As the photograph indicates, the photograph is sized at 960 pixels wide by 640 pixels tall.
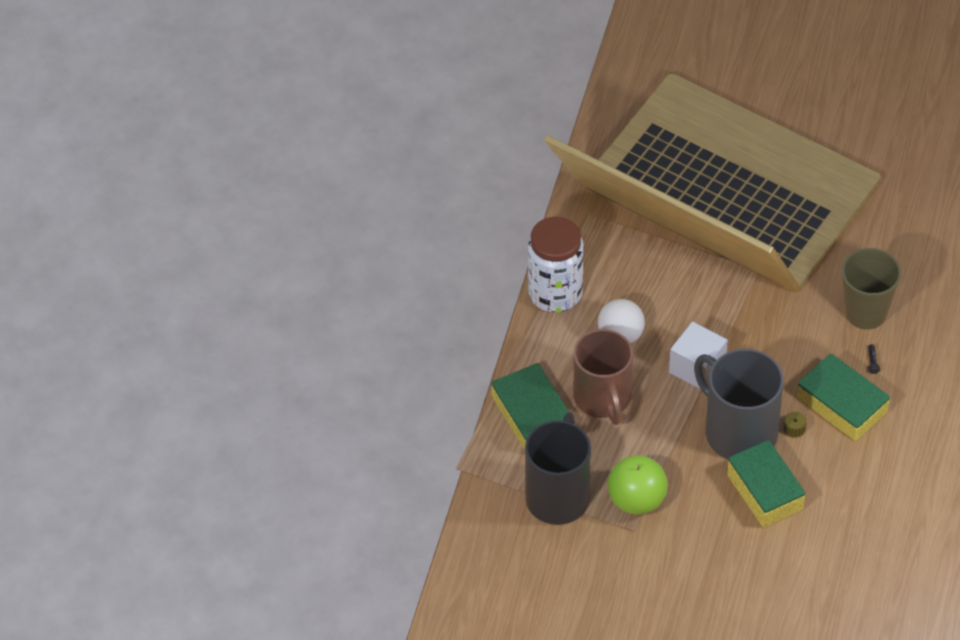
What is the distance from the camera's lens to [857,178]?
437.0 centimetres

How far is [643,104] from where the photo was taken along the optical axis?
14.592 ft

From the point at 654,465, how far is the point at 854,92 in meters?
0.679

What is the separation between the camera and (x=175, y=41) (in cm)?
535.2

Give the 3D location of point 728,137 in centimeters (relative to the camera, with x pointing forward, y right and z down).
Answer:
(441.2, 31.7, -23.3)

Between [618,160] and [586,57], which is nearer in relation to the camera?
[618,160]

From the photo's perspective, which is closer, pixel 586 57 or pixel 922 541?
pixel 922 541

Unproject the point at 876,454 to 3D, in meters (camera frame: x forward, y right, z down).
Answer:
(4.137, 0.474, 0.161)

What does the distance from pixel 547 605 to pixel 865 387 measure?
0.478 meters

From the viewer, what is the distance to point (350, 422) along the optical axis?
4926mm

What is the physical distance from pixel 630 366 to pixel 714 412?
0.117 meters

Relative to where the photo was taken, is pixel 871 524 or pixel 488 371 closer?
pixel 871 524

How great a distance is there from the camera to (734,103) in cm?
444.5

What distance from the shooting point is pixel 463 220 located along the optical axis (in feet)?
16.858

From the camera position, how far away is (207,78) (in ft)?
17.413

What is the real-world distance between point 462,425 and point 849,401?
909mm

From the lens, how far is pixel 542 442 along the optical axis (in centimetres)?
406.4
